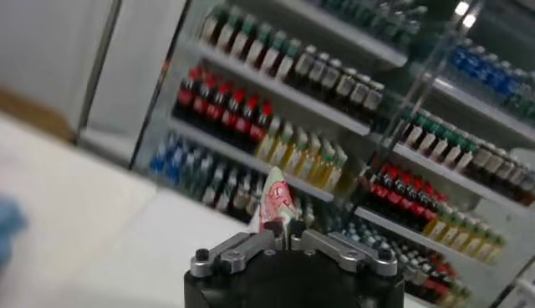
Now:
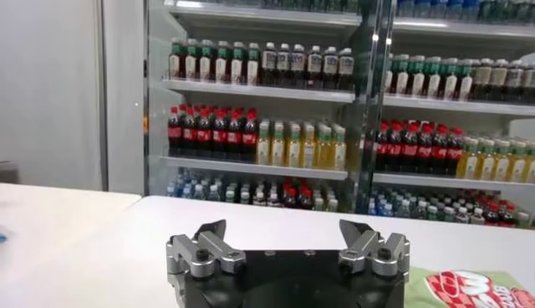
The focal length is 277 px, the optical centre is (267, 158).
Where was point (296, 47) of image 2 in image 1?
[335, 62]
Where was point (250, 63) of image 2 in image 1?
[285, 59]
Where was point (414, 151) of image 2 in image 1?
[397, 200]
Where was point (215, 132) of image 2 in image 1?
[225, 112]
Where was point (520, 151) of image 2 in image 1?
[480, 232]
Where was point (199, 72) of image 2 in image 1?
[231, 46]
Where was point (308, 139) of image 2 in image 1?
[311, 153]
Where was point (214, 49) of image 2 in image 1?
[255, 30]
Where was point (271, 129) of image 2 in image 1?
[280, 130]
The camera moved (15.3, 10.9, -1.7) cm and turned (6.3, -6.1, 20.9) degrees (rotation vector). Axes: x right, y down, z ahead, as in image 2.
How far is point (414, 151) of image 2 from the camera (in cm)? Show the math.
Match in image 1: (397, 200)
Lens distortion: small
Corrected for the turn = (397, 200) rotated by (-6.3, 6.1, -20.9) degrees = (449, 176)
Shift in x = 449 - 414 = 35 px
Pixels from centre = 449 - 267 = 182 px
Depth = (focal length · move right - pixels from centre · move ahead) / shift = (277 · 15.3 - 182 · (-1.7)) / 35 = (4238.1 - (-309.4)) / 35 = 4547.5 / 35 = 129.9 cm
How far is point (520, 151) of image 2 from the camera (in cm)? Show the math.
Match in image 1: (480, 232)
Lens distortion: small
Corrected for the turn = (480, 232) rotated by (-6.3, 6.1, -20.9) degrees = (557, 176)
Shift in x = 557 - 520 = 37 px
Pixels from centre = 557 - 267 = 290 px
Depth = (focal length · move right - pixels from centre · move ahead) / shift = (277 · 15.3 - 290 · (-1.7)) / 37 = (4238.1 - (-493)) / 37 = 4731.1 / 37 = 127.9 cm
